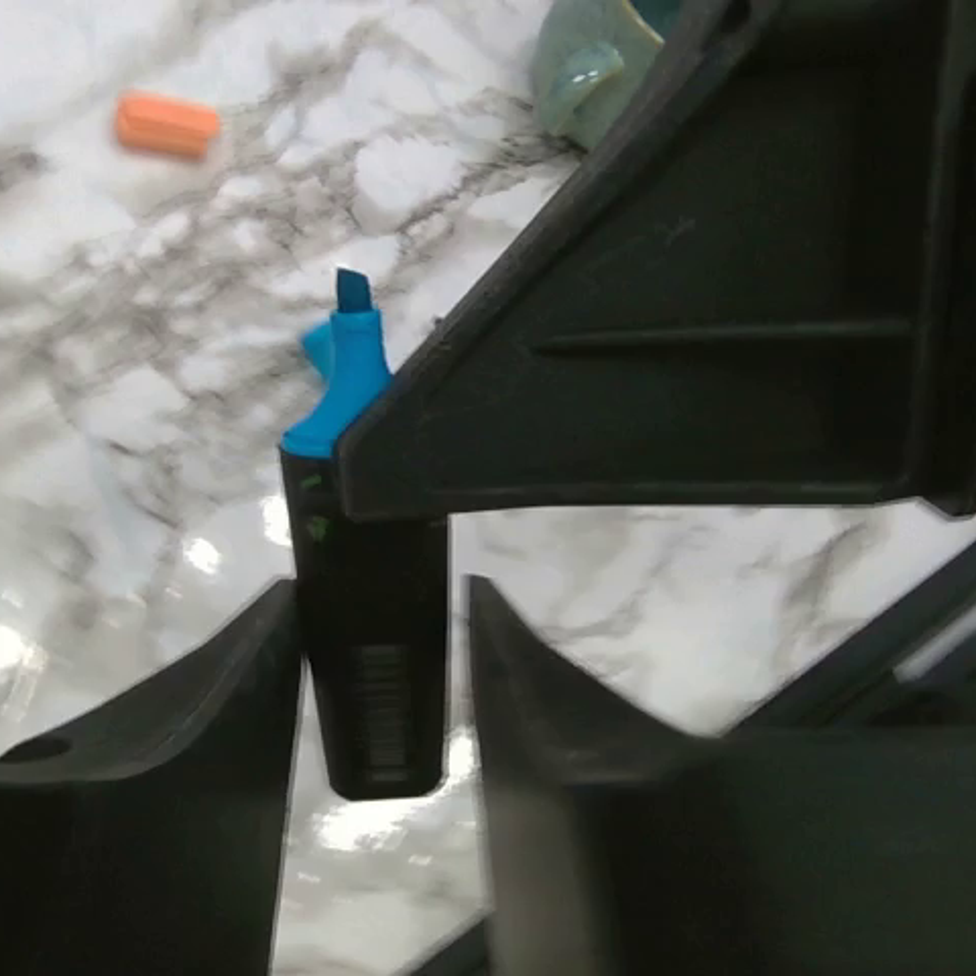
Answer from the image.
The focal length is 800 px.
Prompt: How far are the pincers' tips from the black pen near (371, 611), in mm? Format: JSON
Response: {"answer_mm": 13}

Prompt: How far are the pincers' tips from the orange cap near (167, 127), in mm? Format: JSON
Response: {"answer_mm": 301}

